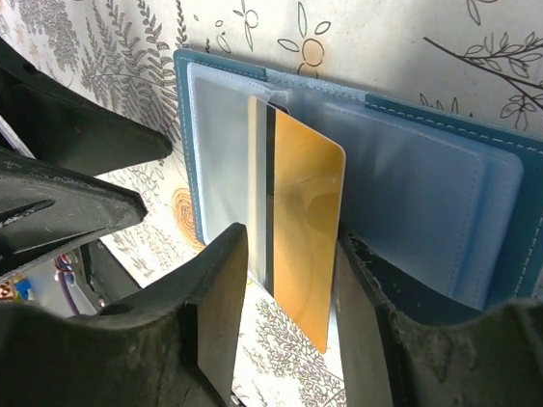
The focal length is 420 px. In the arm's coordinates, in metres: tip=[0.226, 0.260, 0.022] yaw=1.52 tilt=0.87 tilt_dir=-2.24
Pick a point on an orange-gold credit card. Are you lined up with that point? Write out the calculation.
Orange-gold credit card: at (296, 158)
Where the gripper would land if lowered vertically: (292, 229)
Gap right in the image ~ 0.004 m
Gap up in the image ~ 0.028 m
Image right, in the arm's axes = (cos(yaw), sin(yaw)) = (cos(1.52), sin(1.52)) = (0.051, 0.999)
Image up, in the arm's axes = (-sin(yaw), cos(yaw)) = (-0.999, 0.051)
Move = gap right * image right + gap up * image up = 0.004 * (0.051, 0.999) + 0.028 * (-0.999, 0.051) = (-0.028, 0.005) m
New position = tip + move = (0.226, 0.260) + (-0.028, 0.005) = (0.198, 0.265) m
Distance to move = sqrt((-0.028)**2 + 0.005**2) = 0.028 m
Lined up (within 0.02 m)? 0.028 >= 0.02, so no
